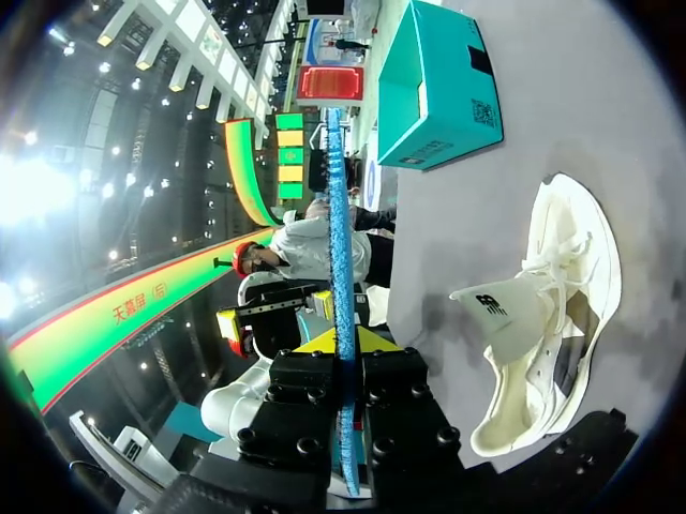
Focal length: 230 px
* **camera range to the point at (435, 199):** 0.54 meters
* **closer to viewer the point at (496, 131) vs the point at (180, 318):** the point at (496, 131)
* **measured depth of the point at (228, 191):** 6.82 meters
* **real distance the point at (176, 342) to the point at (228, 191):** 5.08 meters
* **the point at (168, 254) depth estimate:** 4.54 meters
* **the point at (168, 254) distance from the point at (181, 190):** 1.74 meters
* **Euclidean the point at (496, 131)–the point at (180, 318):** 6.75 meters
